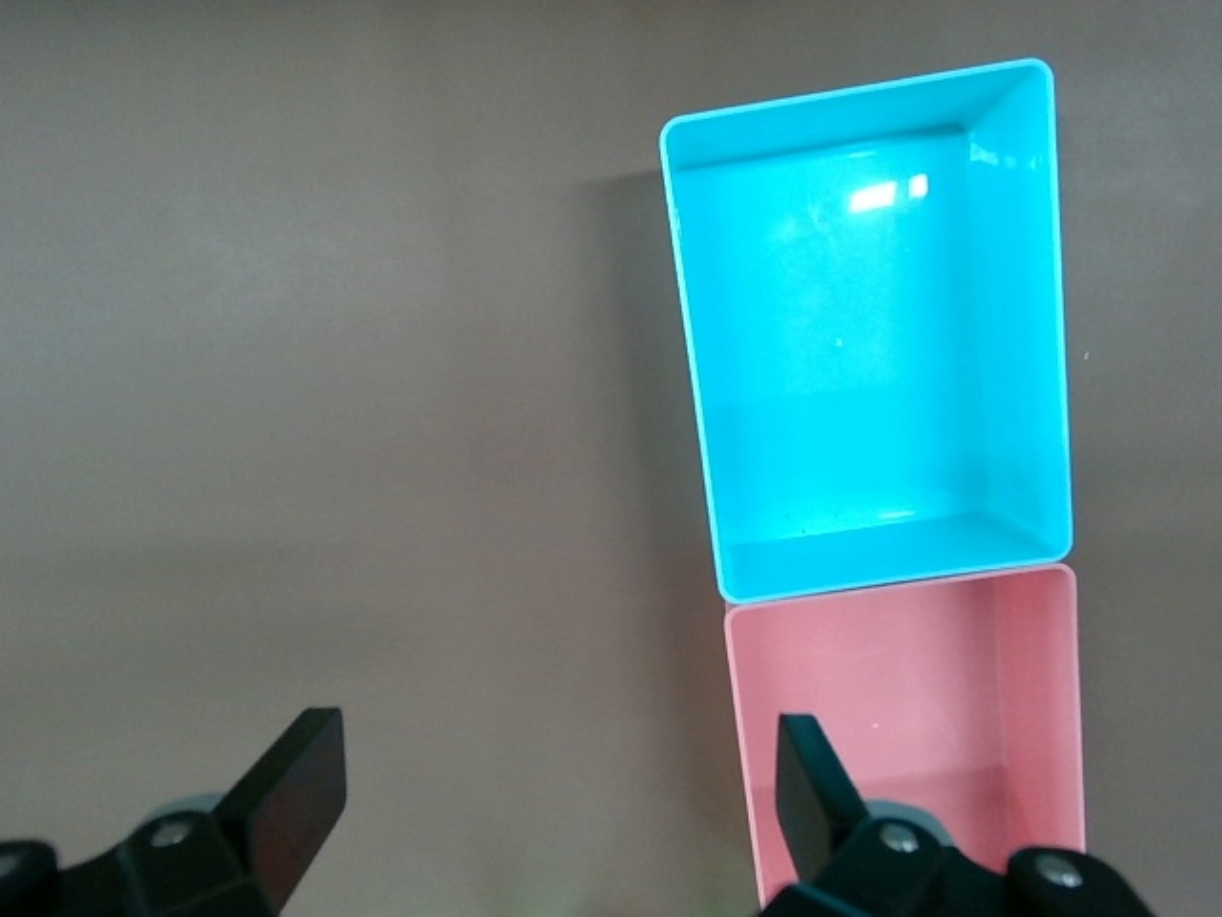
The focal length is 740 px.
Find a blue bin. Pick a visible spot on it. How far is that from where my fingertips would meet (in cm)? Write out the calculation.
Where the fingertips would meet: at (566, 730), depth: about 16.4 cm
Blue bin: at (867, 234), depth: about 54.4 cm
Ahead = object depth - fingertip depth = 54.4 - 16.4 = 38.0 cm
Right of the fingertips: about 19.7 cm
Down from the fingertips: about -22.8 cm
Total distance = sqrt(ahead^2 + right^2 + down^2) = sqrt(38.0^2 + 19.7^2 + (-22.8)^2) = 48.5 cm
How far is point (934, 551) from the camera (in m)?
0.52
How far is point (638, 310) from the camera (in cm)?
55.6
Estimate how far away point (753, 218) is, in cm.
54.4
